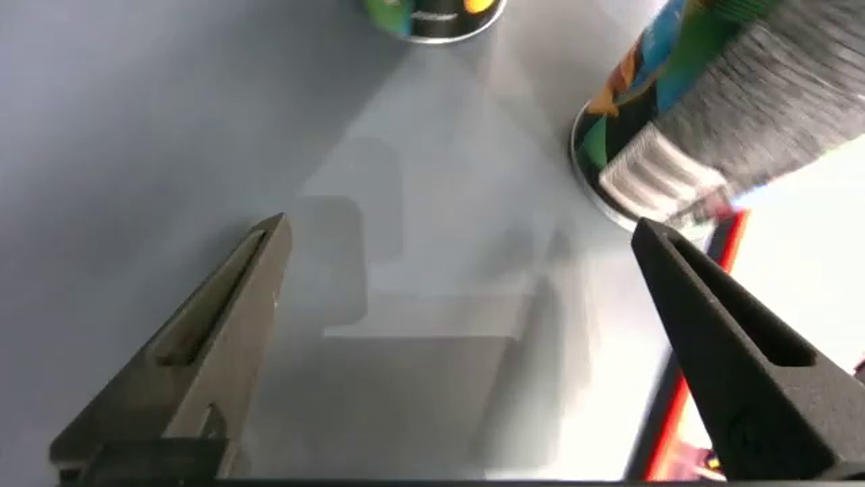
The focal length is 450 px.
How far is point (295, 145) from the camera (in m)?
0.16
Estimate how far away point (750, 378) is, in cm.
8.2
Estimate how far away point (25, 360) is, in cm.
13.4
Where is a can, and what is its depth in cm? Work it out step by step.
Position in the image: (425, 20)
Edge pixels: (373, 21), (492, 21)
Span in pixels = 492 - 373 = 119 px
Actual span ~ 4.9 cm
Depth = focal length * actual span / span in pixels = 450 * 4.9 / 119 = 18.5 cm
